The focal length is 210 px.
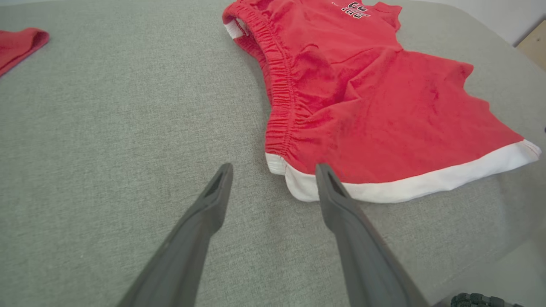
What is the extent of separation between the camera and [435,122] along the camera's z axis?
0.685 feet

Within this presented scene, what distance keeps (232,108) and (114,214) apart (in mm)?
113

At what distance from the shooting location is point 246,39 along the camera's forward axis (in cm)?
21.5

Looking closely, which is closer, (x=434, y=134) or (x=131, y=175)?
(x=131, y=175)

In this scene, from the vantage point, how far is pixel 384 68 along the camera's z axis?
223 millimetres

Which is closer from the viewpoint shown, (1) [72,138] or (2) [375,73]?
(1) [72,138]

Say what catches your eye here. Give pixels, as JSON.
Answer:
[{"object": "garment", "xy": [362, 107]}]

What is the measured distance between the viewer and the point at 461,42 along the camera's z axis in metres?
0.334

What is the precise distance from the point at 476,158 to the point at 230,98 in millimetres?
233

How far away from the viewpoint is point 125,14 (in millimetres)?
242

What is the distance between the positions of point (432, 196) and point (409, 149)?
45 mm

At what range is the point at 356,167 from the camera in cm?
16.5

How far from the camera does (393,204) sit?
167 mm

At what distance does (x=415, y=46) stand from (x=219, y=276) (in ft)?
1.200

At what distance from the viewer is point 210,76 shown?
0.194m

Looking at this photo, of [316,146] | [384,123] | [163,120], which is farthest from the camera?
[384,123]

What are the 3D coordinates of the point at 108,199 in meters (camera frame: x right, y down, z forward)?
(-0.106, 0.034, 0.134)

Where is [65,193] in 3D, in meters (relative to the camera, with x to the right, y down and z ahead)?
(-0.135, 0.030, 0.131)
